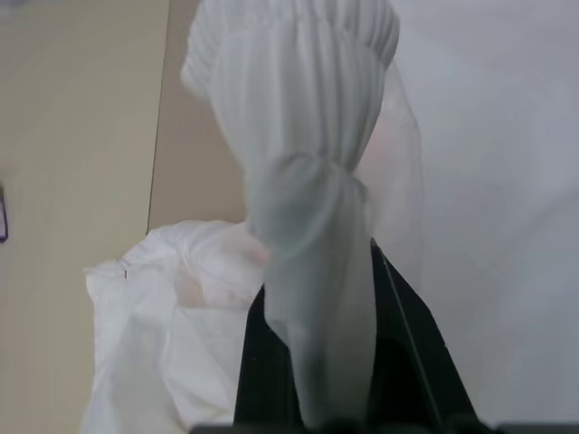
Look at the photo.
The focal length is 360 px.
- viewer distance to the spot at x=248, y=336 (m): 0.065
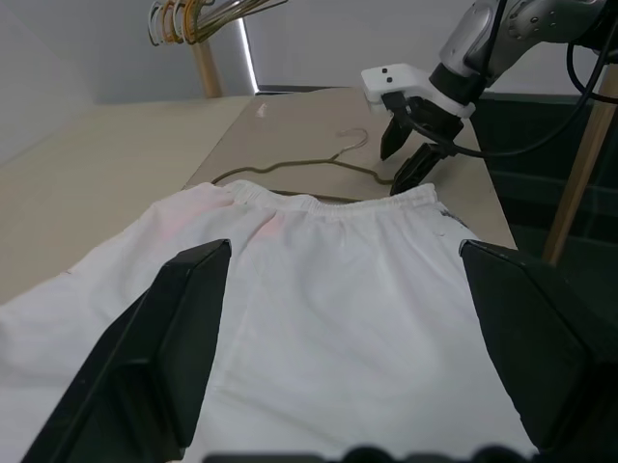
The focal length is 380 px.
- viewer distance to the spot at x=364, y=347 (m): 0.267
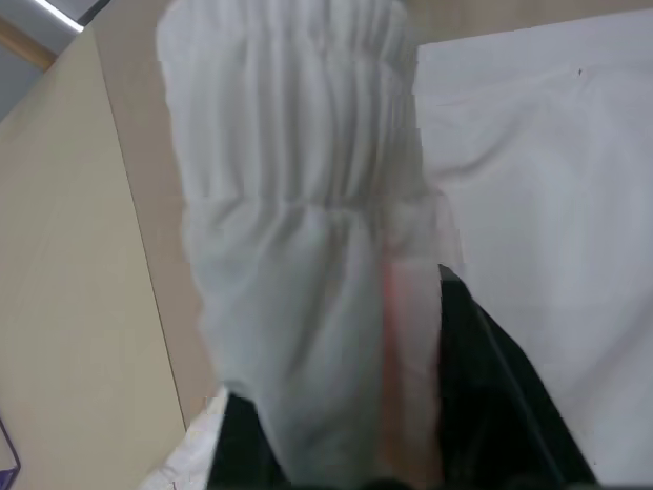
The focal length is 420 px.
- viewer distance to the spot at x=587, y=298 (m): 0.174
